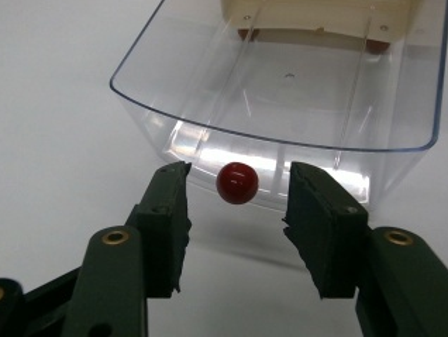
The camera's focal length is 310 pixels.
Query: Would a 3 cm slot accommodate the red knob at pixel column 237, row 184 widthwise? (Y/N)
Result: Y.
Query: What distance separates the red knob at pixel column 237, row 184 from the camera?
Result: The camera is 12.3 cm from the red knob at pixel column 237, row 184.
